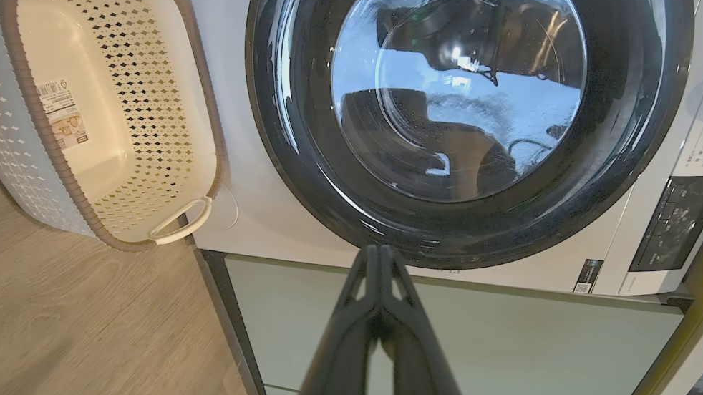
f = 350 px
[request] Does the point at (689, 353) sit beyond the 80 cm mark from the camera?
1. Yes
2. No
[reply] 2
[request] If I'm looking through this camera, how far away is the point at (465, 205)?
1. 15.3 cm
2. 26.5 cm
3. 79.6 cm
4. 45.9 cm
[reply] 4
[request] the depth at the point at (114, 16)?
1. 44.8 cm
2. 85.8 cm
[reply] 1
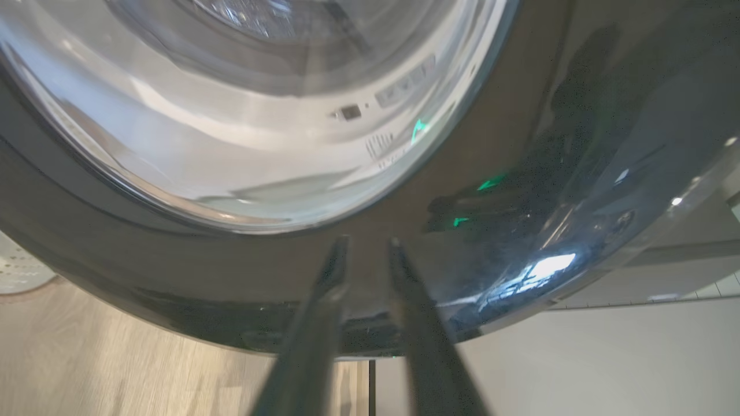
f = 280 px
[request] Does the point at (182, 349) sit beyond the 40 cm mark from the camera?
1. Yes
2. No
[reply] 1
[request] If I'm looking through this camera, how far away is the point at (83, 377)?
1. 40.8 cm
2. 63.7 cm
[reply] 1
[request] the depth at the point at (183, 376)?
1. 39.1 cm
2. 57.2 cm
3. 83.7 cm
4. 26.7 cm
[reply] 2
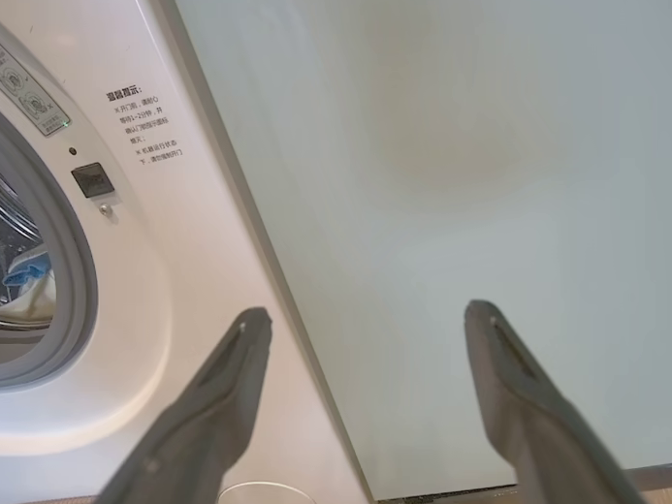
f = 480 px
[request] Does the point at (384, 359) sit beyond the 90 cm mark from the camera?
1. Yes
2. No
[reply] 2
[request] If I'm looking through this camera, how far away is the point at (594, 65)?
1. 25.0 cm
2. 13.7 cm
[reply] 1
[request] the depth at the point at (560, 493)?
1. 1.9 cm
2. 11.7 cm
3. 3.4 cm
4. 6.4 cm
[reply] 4
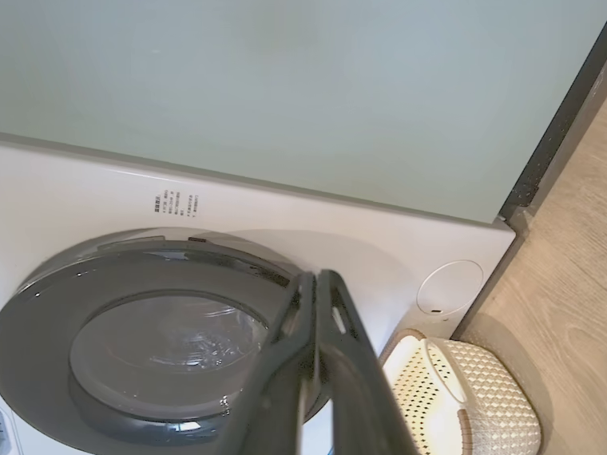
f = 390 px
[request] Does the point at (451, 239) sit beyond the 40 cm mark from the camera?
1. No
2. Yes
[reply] 2
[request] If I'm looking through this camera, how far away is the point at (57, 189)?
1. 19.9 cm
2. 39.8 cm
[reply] 2
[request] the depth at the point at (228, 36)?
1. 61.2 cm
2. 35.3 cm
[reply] 2
